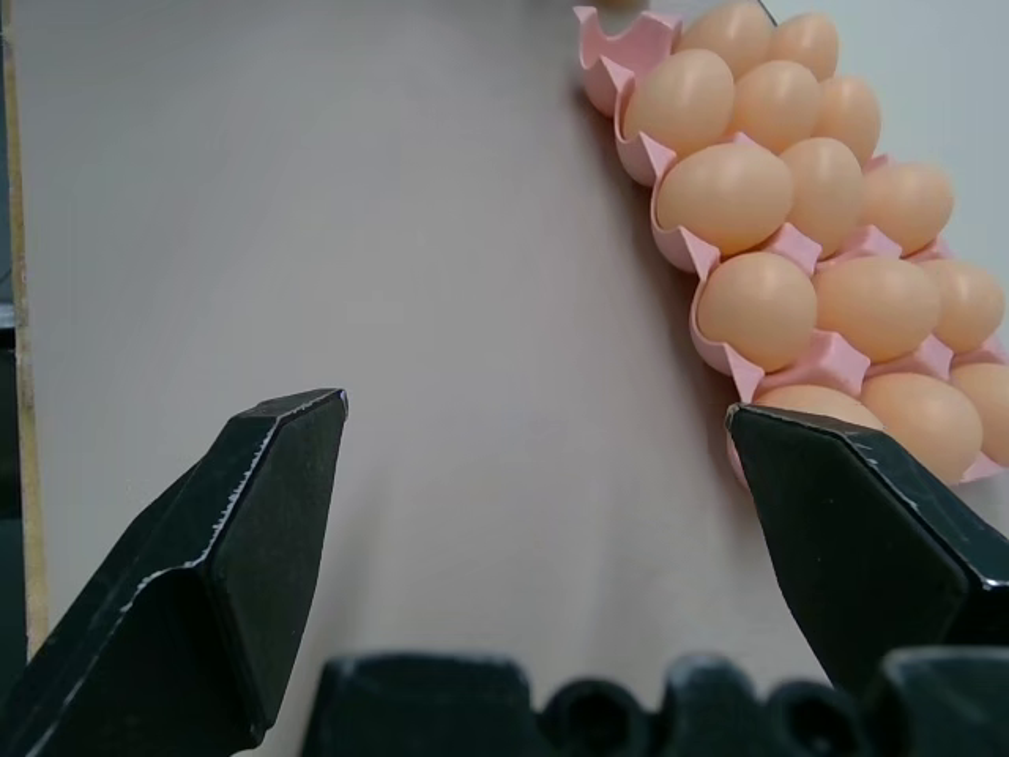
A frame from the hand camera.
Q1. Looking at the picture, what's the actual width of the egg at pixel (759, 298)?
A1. Approx. 1.5 inches

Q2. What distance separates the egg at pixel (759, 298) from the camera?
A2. Approx. 8.0 inches

